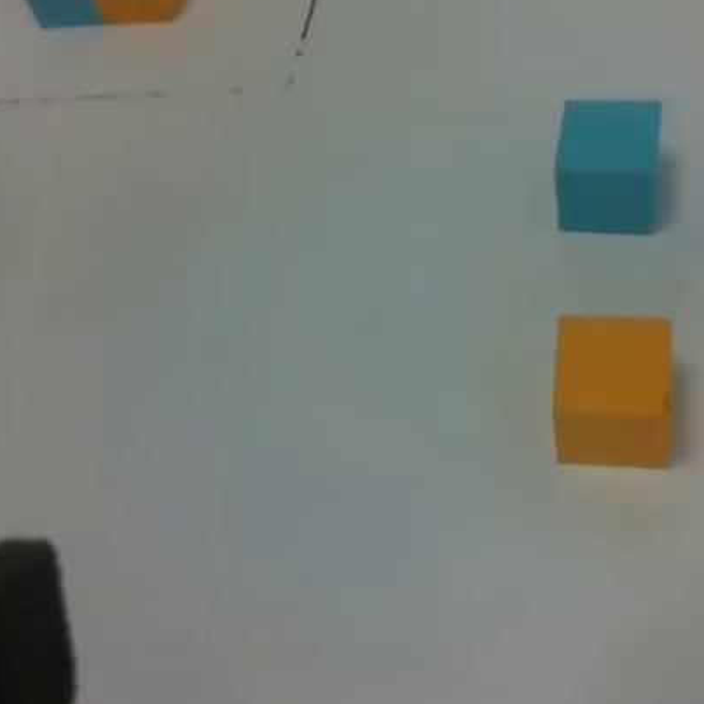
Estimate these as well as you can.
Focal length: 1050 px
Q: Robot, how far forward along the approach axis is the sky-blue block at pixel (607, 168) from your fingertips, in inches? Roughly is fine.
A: 12
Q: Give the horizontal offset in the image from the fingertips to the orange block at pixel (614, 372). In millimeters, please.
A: right: 66
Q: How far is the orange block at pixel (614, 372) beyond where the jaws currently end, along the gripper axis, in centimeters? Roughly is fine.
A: 22
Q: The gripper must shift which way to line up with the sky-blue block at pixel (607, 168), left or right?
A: right
